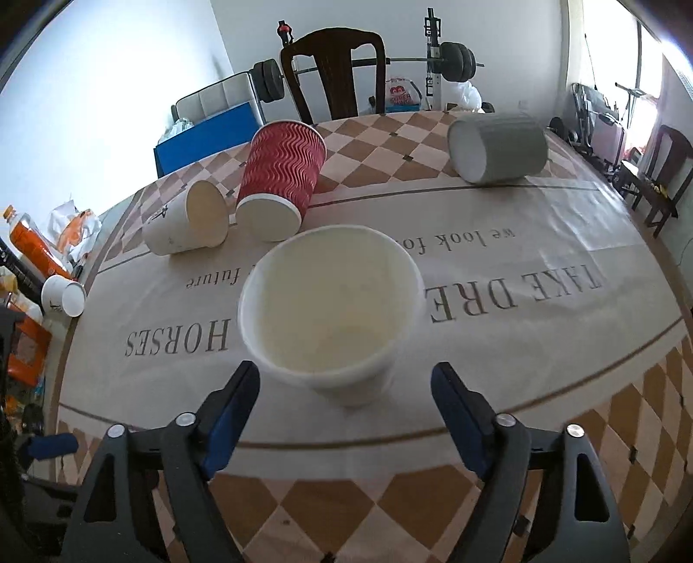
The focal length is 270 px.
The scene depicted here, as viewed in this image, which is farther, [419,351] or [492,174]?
[492,174]

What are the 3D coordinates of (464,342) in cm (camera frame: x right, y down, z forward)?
(8.4, 3.4, 17.0)

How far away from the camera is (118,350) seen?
8.40 inches

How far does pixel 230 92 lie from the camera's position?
0.85 meters

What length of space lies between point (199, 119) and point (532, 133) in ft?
4.30

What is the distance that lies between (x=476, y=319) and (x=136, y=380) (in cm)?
30.5

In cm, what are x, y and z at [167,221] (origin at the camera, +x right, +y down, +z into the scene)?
(-18.1, -7.5, 22.2)

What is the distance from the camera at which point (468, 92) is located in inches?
51.75

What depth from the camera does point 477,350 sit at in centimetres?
16.5

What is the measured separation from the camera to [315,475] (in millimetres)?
137

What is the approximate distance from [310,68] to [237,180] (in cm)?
182.0

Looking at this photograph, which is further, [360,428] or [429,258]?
[429,258]

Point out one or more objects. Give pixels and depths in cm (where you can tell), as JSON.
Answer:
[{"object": "red ribbed cup", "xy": [281, 177], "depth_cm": 21.2}, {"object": "white paper cup", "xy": [331, 312]}, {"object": "printed tablecloth", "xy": [541, 242], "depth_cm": 20.5}]

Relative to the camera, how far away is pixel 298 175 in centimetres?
22.3

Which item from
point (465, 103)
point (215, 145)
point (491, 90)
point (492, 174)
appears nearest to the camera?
point (492, 174)

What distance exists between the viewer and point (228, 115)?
0.83 metres

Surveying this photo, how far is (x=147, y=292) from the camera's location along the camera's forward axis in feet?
0.82

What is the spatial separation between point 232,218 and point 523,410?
34.1cm
